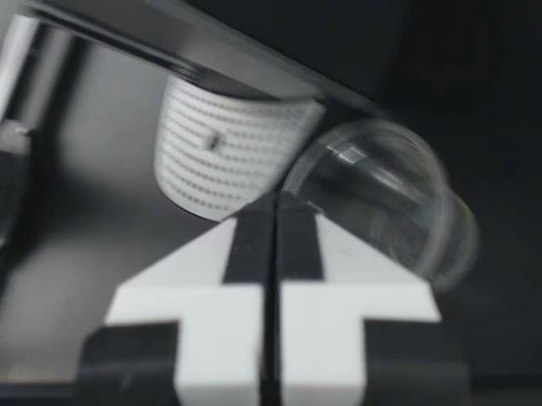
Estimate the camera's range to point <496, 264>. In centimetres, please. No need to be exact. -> ~26 cm
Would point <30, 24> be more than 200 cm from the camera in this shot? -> no
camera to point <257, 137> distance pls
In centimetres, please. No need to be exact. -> ~38 cm
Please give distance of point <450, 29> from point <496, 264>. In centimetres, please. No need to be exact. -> ~14 cm
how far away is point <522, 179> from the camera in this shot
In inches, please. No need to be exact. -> ~10 in
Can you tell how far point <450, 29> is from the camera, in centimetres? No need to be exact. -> ~31 cm
